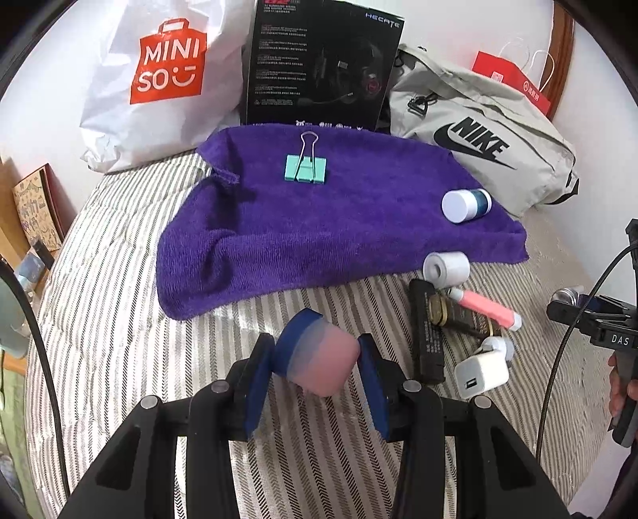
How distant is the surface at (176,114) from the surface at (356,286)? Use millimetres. 274 millimetres
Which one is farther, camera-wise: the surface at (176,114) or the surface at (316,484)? the surface at (176,114)
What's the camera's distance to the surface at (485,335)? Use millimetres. 152 millimetres
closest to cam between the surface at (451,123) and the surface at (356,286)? the surface at (356,286)
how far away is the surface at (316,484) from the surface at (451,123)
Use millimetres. 451 millimetres
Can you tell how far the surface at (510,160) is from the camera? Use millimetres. 259 millimetres
